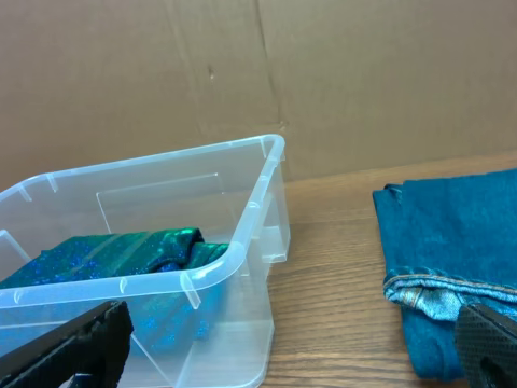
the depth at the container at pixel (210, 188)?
48.1cm
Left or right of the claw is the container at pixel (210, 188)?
Left
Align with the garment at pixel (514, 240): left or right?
Right
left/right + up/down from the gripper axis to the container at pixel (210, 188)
11.5cm left, then 12.3cm down
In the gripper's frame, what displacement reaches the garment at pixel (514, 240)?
19.8cm right, then 9.8cm down, then 19.5cm forward
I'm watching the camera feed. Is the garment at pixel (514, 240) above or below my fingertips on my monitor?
Above
